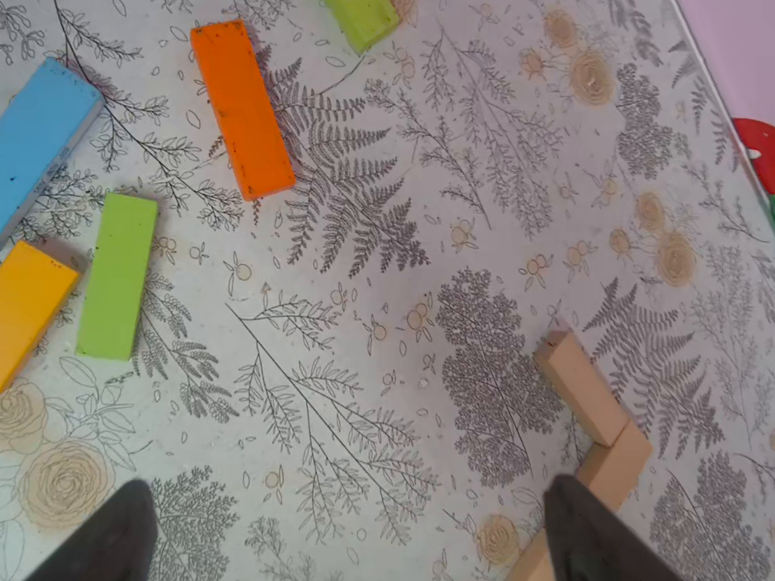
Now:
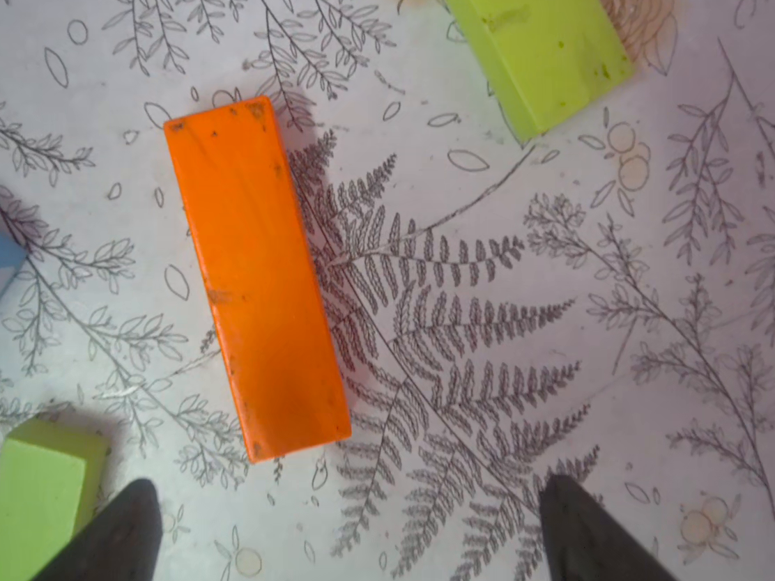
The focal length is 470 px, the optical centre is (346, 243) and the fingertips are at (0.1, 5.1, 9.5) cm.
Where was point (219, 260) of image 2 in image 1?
[224, 96]
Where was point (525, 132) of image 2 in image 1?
[359, 48]
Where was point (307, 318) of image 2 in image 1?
[270, 128]
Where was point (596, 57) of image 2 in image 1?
[384, 12]
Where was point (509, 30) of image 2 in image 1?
out of view
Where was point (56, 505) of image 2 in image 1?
[140, 229]
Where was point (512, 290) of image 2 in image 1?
[362, 123]
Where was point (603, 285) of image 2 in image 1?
[402, 121]
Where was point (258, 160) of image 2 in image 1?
[240, 49]
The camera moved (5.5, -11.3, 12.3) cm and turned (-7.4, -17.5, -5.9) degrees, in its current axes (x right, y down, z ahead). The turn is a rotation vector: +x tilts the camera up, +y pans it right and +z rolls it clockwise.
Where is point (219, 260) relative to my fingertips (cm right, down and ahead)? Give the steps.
Same point in image 1: (224, 96)
Lens distortion: small, but non-square pixels can throw off triangulation
Depth by eye ≈ 12.6 cm
Right of the camera = (x - centre x) × depth / focal length = (219 - 346) × 12.6 / 470 = -3.4 cm
Down from the camera = (y - centre y) × depth / focal length = (260 - 243) × 12.6 / 470 = 0.5 cm
Offset = (right, down, depth) - fingertips = (-3.4, 0.5, 12.6) - (0.1, 5.1, 9.5) = (-3.5, -4.6, 3.1) cm
Between the fingers? no
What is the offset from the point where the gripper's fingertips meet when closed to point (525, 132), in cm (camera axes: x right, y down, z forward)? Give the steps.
Same point in image 1: (359, 48)
Lens distortion: small, but non-square pixels can throw off triangulation
Depth by eye ≈ 13.1 cm
Right of the camera ≈ 5.0 cm
Down from the camera ≈ -2.9 cm
Offset = (right, down, depth) - fingertips = (5.0, -2.9, 13.1) - (0.1, 5.1, 9.5) = (4.9, -8.0, 3.6) cm
Between the fingers? no
